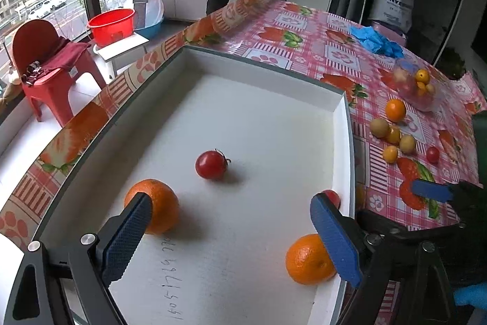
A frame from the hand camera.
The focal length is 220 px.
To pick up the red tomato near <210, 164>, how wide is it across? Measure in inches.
1.0 in
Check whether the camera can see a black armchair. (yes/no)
no
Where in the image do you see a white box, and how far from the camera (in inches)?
<346, 119>, 7.7 in
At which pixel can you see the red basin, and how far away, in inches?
<112, 26>, 41.0 in
